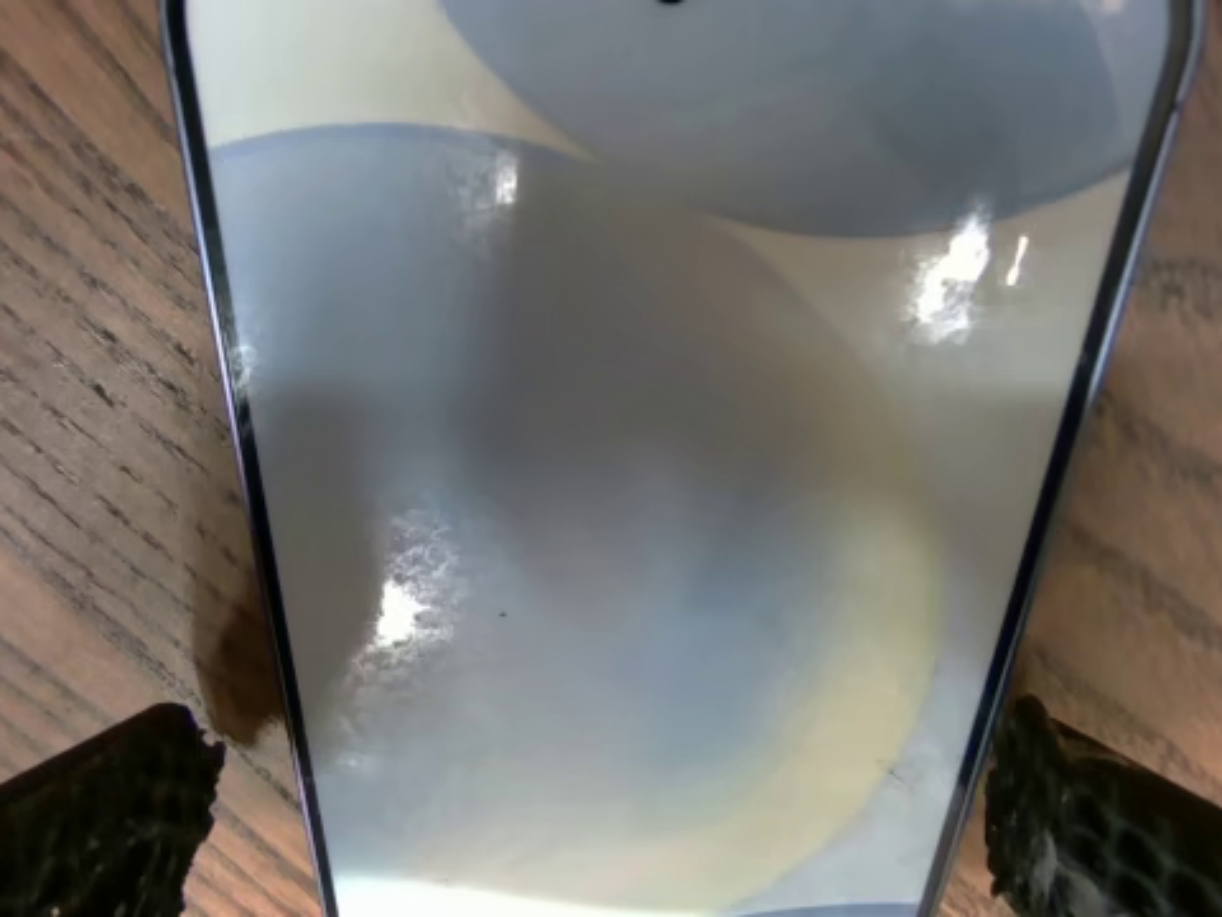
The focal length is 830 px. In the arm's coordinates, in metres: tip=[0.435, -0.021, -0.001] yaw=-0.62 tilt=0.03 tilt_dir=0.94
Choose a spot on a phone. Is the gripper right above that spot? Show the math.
Phone: pixel (668, 263)
Where the gripper would land: (602, 752)
Error right in the picture ≈ 0.005 m
Error up in the picture ≈ 0.056 m
Picture right, in the arm's axes = (cos(yaw), sin(yaw)) = (cos(-0.62), sin(-0.62)) = (0.814, -0.581)
Picture up, in the arm's axes = (-sin(yaw), cos(yaw)) = (0.581, 0.814)
Move = error right × picture right + error up × picture up = 0.005 × (0.814, -0.581) + 0.056 × (0.581, 0.814) = (0.037, 0.043) m
Target = tip + move = (0.435, -0.021) + (0.037, 0.043) = (0.472, 0.022) m
Length of the move = √(0.037² + 0.043²) = 0.057 m
Lined up (within 0.02 m)? 0.057 ≥ 0.02, so no
